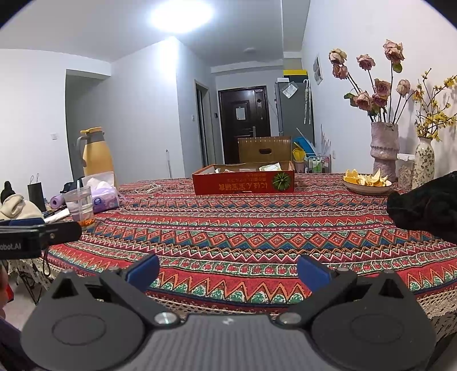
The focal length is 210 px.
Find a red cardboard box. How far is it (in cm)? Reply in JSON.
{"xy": [248, 179], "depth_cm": 64.6}
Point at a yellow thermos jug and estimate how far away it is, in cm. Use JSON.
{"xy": [96, 159], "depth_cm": 71.2}
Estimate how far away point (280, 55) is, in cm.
358.5
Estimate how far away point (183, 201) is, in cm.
64.7
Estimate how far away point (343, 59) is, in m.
0.592
